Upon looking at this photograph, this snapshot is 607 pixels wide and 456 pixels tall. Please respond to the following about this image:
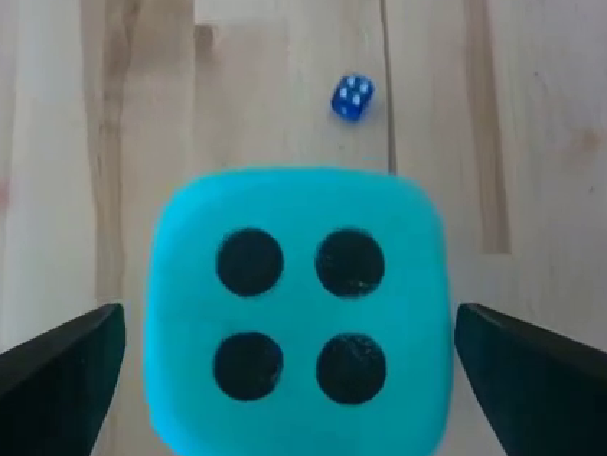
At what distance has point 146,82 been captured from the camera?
0.210 metres

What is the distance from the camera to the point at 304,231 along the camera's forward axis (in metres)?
0.107

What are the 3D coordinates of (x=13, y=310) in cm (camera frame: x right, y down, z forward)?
(-12.8, 3.7, 19.2)

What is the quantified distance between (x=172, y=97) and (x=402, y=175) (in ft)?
0.354

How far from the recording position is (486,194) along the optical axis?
0.201 meters

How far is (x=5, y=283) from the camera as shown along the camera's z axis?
0.638 ft

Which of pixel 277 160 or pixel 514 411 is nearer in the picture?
pixel 514 411

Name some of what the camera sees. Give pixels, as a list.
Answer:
- teal die (299, 326)

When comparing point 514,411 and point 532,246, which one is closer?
point 514,411

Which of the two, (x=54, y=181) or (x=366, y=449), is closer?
(x=366, y=449)

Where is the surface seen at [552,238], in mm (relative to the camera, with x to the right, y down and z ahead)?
(99, 5, 198)

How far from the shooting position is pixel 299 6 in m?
0.216

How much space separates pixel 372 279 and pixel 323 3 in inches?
6.22

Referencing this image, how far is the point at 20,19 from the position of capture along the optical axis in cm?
21.6

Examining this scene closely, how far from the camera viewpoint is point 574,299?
19.4 cm

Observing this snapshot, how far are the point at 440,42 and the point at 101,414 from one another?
0.650 feet

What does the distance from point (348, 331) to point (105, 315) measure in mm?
52

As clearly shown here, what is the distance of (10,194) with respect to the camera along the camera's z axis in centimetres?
20.1
